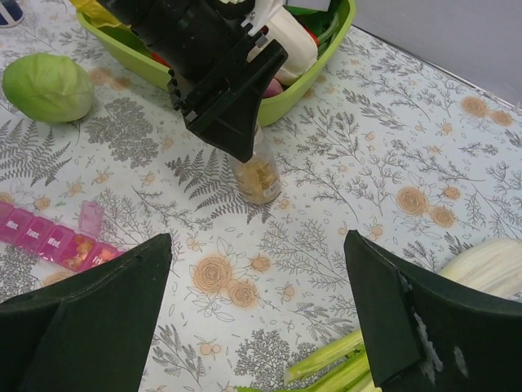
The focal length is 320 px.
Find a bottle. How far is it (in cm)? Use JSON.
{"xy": [258, 175], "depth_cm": 35.1}
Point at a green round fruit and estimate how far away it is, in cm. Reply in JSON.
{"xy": [49, 85], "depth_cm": 38.2}
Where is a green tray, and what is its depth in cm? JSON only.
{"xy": [320, 63], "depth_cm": 40.0}
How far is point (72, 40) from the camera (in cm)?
53.1
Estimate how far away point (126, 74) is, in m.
0.498
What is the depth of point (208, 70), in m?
0.251
